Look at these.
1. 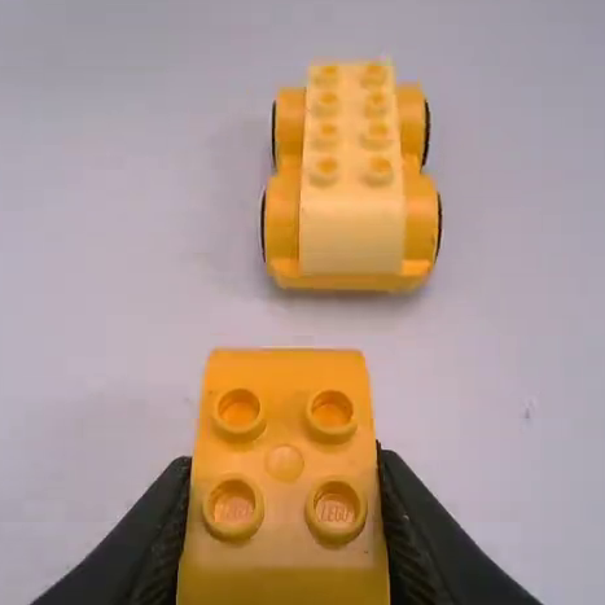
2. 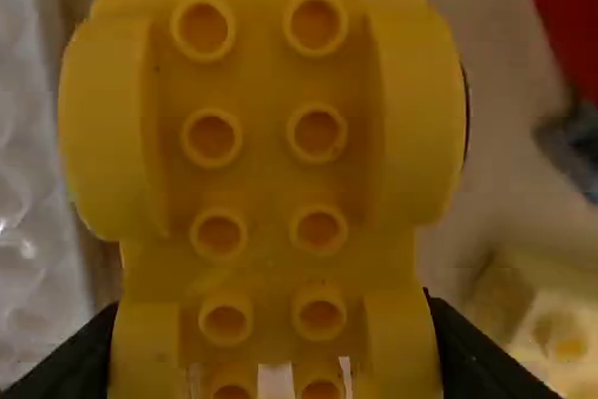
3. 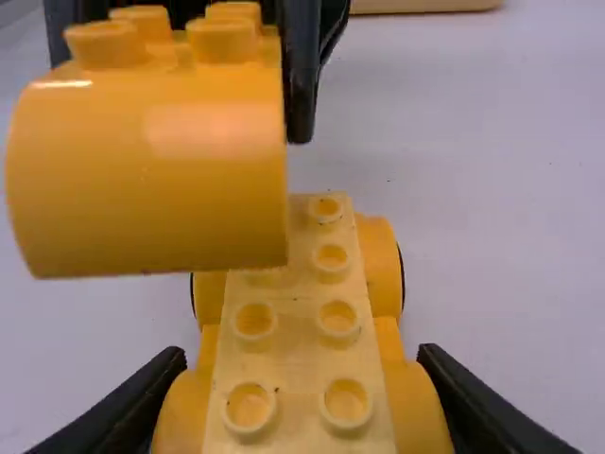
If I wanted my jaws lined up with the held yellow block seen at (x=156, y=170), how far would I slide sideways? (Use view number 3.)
Left by 0.018 metres
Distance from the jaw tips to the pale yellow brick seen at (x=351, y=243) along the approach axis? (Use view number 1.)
0.076 metres
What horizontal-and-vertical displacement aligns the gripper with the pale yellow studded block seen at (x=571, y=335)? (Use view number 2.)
Right by 0.064 metres and down by 0.006 metres
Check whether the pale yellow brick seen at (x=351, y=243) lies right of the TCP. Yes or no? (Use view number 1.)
Yes
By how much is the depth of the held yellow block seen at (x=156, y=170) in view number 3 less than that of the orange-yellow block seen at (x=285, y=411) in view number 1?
0.048 metres
